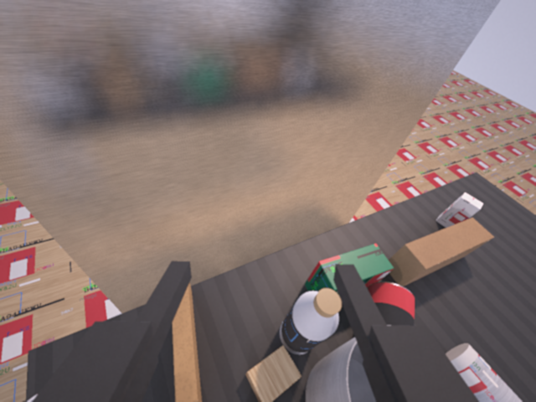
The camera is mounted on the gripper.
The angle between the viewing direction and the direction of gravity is 42 degrees.
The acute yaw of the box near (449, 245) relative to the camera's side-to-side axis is 24 degrees.
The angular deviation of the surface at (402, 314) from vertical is 84 degrees.
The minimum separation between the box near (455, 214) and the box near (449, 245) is 32 mm.
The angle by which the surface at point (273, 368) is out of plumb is 90 degrees.
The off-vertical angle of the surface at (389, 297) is 63 degrees.
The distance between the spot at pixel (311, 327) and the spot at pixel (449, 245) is 341 mm.
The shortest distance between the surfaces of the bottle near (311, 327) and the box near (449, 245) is 203 mm.
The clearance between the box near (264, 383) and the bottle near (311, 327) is 7 mm.
